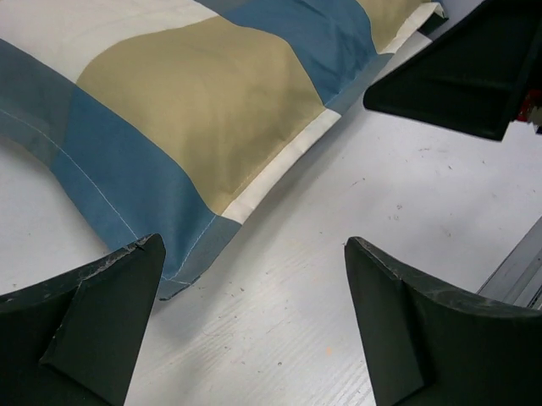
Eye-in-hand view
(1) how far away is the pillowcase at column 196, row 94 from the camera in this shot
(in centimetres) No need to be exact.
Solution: 28 centimetres
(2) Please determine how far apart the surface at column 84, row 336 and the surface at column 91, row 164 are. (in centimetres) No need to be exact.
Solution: 21 centimetres
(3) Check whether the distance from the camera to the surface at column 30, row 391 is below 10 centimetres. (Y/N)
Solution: Y
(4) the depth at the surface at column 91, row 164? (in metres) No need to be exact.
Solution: 0.27 metres
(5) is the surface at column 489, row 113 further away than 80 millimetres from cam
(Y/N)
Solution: Y
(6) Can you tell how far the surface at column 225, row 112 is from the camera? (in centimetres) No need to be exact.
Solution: 28 centimetres
